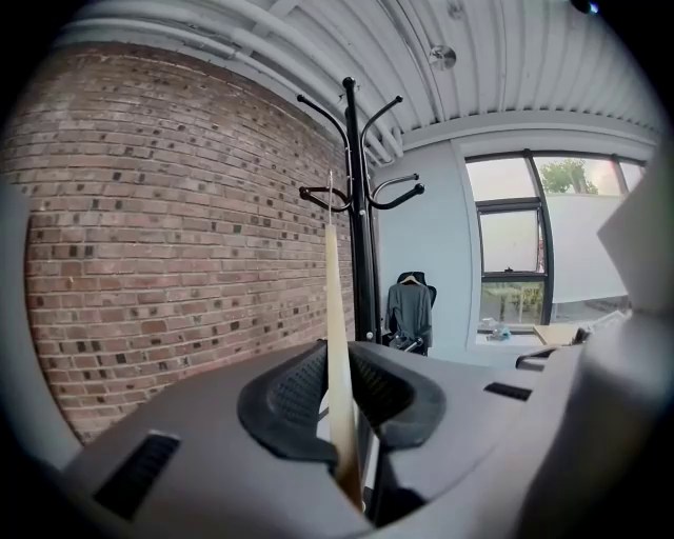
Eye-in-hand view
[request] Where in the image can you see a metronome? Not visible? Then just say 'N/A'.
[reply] N/A
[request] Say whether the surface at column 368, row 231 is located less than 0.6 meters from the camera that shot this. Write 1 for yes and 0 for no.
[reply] 1
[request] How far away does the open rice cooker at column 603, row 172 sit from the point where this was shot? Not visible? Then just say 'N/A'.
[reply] N/A
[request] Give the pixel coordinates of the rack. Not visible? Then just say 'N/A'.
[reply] column 360, row 232
